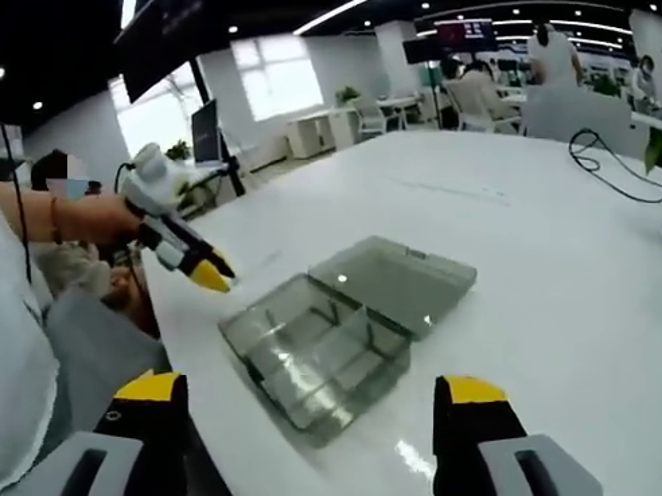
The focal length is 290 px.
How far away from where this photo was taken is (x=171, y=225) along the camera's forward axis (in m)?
0.338

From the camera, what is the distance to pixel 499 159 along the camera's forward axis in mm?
647

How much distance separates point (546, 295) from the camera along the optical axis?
0.813ft

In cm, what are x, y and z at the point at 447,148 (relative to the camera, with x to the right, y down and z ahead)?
(38.2, -32.3, 83.4)

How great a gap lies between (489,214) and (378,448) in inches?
15.54

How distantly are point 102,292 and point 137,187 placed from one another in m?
0.656

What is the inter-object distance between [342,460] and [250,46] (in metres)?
5.751

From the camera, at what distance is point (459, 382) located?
0.126 meters

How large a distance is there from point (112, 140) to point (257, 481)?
16.527 feet

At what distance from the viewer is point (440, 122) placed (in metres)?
3.343

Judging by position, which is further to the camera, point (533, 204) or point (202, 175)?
point (202, 175)

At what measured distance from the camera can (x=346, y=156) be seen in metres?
1.009

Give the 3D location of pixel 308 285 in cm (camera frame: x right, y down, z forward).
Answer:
(-2.5, 4.3, 32.5)

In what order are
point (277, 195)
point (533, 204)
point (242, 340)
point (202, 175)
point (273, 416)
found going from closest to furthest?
point (273, 416) < point (242, 340) < point (533, 204) < point (277, 195) < point (202, 175)

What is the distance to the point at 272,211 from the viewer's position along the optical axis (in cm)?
67.4

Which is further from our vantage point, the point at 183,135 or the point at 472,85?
the point at 183,135

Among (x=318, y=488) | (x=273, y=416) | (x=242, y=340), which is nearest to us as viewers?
(x=318, y=488)

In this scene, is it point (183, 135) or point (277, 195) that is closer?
point (277, 195)

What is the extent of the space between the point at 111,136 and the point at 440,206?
494.3cm

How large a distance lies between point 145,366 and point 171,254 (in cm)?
14.4

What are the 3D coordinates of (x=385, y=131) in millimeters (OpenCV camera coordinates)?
(709, -1490, 3381)

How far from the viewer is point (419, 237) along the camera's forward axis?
419mm

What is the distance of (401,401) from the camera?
20.6cm
